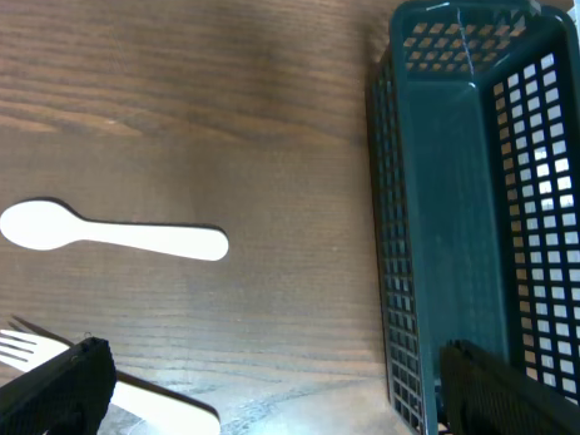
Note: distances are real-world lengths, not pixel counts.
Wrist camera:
what is distance between pixel (419,80) and pixel (46,184) Answer: Roughly 0.301 metres.
Checking: how far is pixel (45,48) from my camera right now? Answer: Somewhere near 0.296 metres.
What's the spatial distance between pixel (28,68) and pixel (51,73)? Answer: Straight line: 0.017 metres.
i need the depth for pixel (419,80) Answer: I'd estimate 0.340 metres.
Between pixel (548,75) and pixel (233,85), what's the distance? Answer: About 0.226 metres apart.
From where this photo was taken, how far away is pixel (51,73)? Answer: Its depth is about 0.294 metres.
Camera-to-pixel (233,85) range? Answer: Maybe 0.318 metres.
distance from camera to pixel (46,184)? Answer: The camera is 0.285 metres from pixel (46,184).
